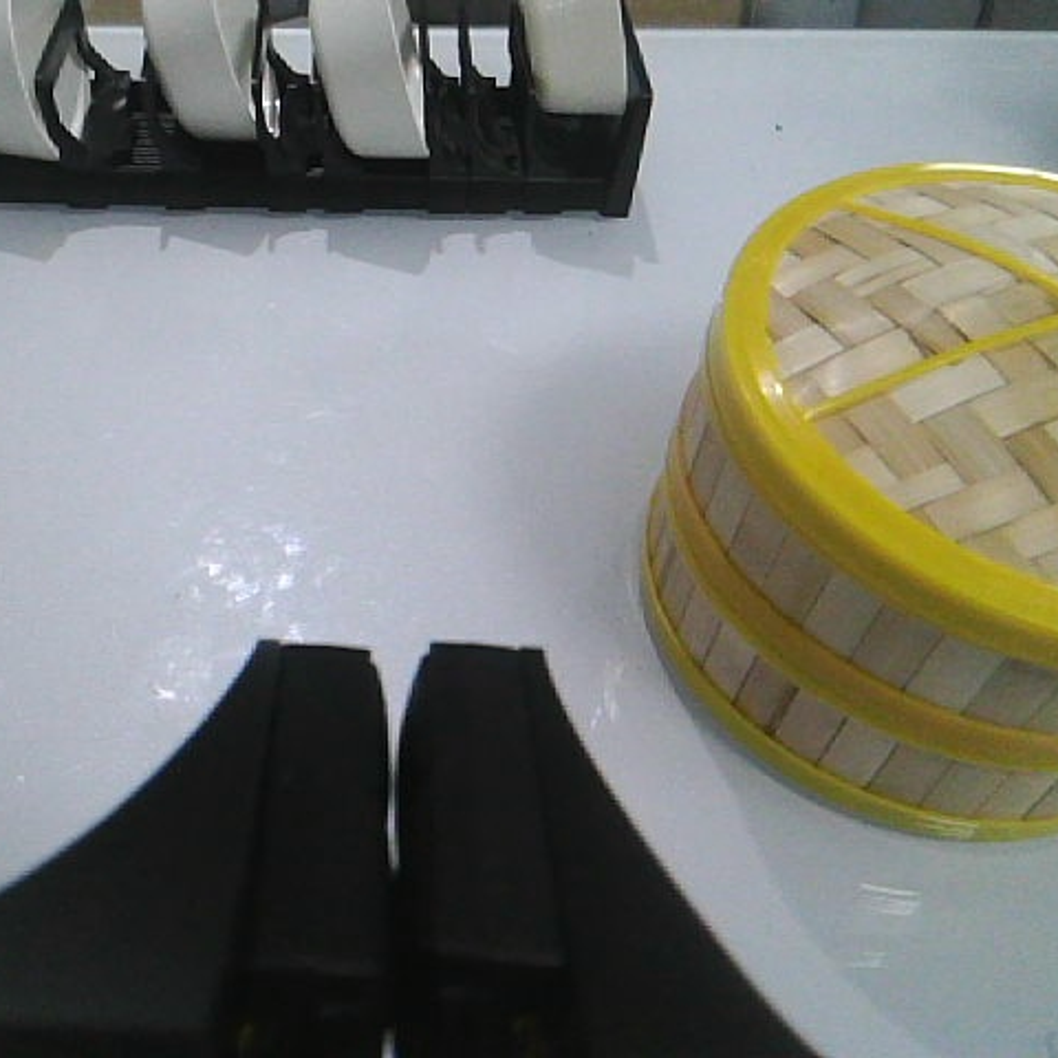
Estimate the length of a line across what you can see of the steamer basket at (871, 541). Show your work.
True span ≈ 24.1 cm
Edges: (871, 173), (871, 816)
Apparent span = 816 - 173 = 643 px
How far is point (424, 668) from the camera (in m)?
0.111
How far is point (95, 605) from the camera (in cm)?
45.9
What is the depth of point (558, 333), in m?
0.582
